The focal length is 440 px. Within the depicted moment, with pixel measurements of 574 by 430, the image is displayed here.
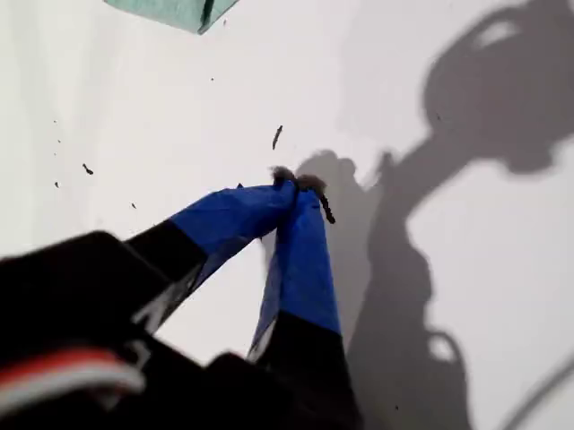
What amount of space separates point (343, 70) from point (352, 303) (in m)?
0.09

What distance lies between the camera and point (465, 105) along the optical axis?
15.3 centimetres

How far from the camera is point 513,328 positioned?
15.4 centimetres

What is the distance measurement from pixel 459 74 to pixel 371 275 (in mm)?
80

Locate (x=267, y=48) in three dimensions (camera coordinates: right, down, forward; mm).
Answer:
(-7, -70, 186)

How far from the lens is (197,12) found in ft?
0.65

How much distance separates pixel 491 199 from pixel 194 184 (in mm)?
130

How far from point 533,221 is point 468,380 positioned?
0.205 ft

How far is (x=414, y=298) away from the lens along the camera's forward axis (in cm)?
17.0

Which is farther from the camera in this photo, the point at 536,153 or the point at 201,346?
the point at 201,346

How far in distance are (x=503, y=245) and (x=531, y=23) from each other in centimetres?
7.3

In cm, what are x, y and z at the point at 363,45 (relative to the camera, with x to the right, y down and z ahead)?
(3.0, -6.4, 16.7)

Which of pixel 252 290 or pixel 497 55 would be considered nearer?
pixel 497 55

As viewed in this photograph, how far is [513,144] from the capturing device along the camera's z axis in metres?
0.15

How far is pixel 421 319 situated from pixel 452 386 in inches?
1.06

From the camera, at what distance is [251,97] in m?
0.19

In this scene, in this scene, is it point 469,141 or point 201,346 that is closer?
point 469,141

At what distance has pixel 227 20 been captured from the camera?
0.634 feet

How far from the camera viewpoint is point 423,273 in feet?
0.55

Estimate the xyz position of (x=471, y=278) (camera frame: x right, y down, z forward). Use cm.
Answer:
(6.7, 2.3, 15.9)

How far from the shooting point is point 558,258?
146 millimetres
